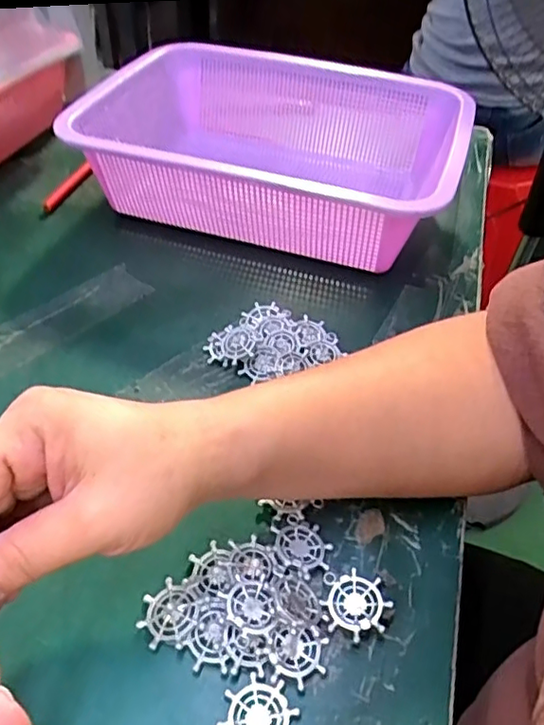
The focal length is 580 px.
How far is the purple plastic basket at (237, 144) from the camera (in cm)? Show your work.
Endpoints: (58, 114), (453, 199)
Real size ≈ 34.2 cm
Size in pixels = √((453 − 58)² + (199 − 114)²) = 404 px
Distance from the camera = focal length × real size / size in pixels = 580 × 34.2 / 404 = 49.1 cm
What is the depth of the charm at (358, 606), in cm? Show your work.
Endpoints: (354, 568), (354, 643)
Real size ≈ 3.5 cm
Size in pixels = 643 − 568 = 75 px
Distance from the camera = focal length × real size / size in pixels = 580 × 3.5 / 75 = 27.1 cm
